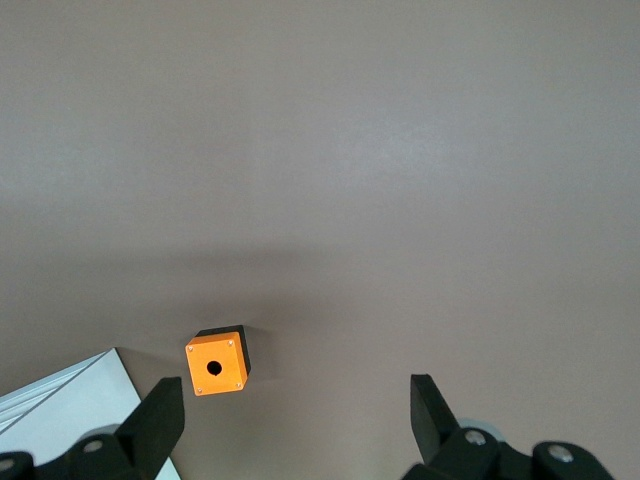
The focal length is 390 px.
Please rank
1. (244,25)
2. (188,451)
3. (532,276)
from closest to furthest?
(244,25)
(532,276)
(188,451)

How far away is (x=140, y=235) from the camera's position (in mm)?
593

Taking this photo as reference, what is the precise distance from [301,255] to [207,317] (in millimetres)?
179

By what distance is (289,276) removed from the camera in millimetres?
597

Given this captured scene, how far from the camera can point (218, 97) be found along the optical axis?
22.21 inches

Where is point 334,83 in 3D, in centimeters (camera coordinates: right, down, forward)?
(1.8, -22.9, 55.9)

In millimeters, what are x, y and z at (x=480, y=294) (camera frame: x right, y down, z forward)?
(244, 82, 596)

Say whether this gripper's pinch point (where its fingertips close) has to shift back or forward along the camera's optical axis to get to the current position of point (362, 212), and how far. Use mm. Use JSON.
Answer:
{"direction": "forward", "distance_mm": 419}

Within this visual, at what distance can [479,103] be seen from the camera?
559 mm

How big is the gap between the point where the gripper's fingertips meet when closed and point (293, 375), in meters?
0.48

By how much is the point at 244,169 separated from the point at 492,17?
0.42 meters

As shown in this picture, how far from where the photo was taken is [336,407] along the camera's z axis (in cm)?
62.4

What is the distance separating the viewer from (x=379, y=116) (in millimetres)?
564

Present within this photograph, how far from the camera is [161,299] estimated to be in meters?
0.60

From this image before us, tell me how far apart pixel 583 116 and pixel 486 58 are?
0.545 ft

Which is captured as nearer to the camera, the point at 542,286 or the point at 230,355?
the point at 230,355

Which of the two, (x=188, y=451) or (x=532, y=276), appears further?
(x=188, y=451)

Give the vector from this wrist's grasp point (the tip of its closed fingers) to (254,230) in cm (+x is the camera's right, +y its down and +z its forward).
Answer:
(-9.2, -7.7, 42.5)

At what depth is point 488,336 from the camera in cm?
60.4

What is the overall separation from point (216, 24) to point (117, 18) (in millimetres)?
144

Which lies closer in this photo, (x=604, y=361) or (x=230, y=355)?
(x=230, y=355)

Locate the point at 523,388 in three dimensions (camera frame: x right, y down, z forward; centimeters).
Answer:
(32.2, 23.6, 61.5)

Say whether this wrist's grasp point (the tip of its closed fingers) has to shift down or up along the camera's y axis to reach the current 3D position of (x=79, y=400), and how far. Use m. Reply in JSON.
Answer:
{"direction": "down", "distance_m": 0.146}

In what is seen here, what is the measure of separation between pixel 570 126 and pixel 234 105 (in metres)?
0.49

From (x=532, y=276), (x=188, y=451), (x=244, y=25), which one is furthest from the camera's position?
(x=188, y=451)

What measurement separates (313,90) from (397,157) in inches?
6.16

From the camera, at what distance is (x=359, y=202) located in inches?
22.85
